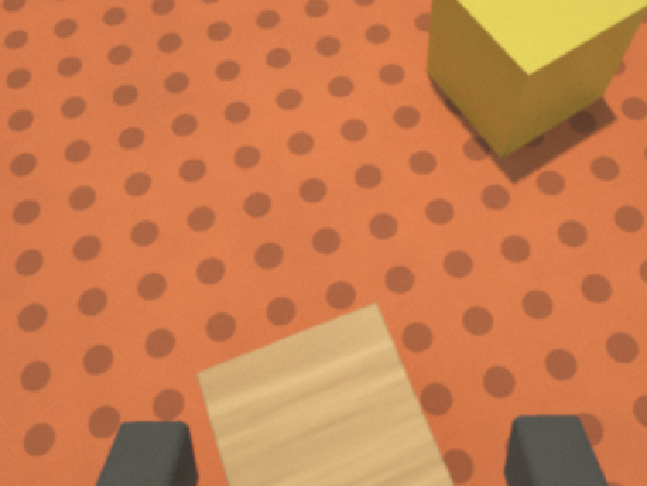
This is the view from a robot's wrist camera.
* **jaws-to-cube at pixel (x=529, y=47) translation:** Right: 0.055 m, up: 0.055 m, forward: 0.104 m
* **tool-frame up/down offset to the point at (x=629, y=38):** Up: 0.053 m
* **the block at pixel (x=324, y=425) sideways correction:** Left: 0.007 m
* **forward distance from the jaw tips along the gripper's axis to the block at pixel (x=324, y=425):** 0.019 m
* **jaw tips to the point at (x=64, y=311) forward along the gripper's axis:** 0.088 m
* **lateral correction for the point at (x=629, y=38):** Right
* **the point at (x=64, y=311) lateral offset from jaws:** Left: 0.099 m
